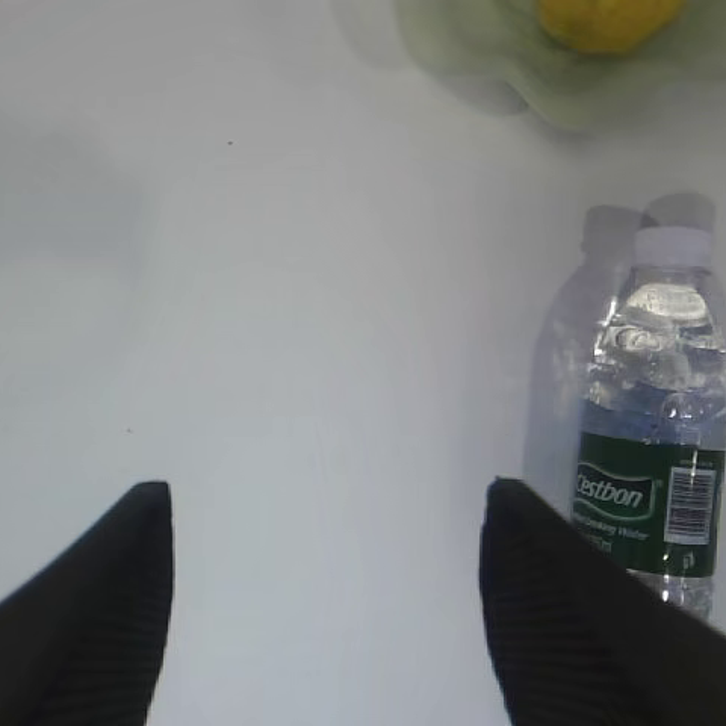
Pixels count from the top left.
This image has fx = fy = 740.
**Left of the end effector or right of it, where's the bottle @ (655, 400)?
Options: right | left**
right

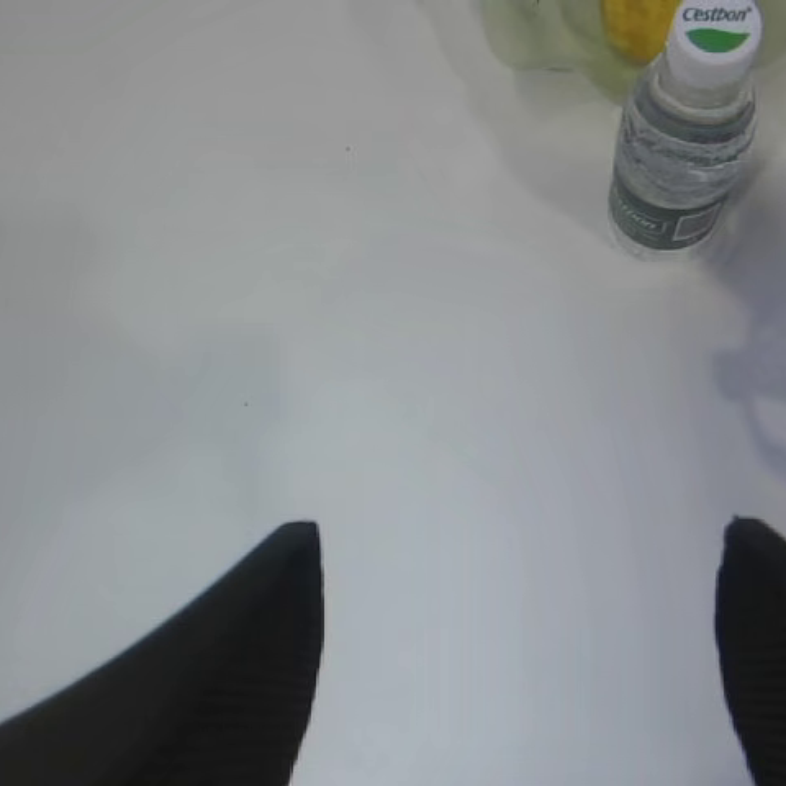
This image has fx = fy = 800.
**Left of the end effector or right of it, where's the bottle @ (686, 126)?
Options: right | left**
right

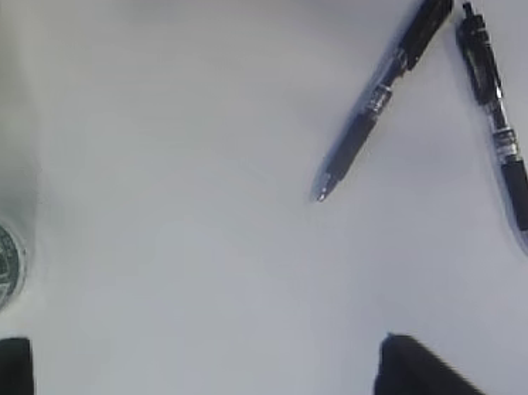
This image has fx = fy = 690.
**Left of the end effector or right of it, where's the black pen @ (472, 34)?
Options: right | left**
right

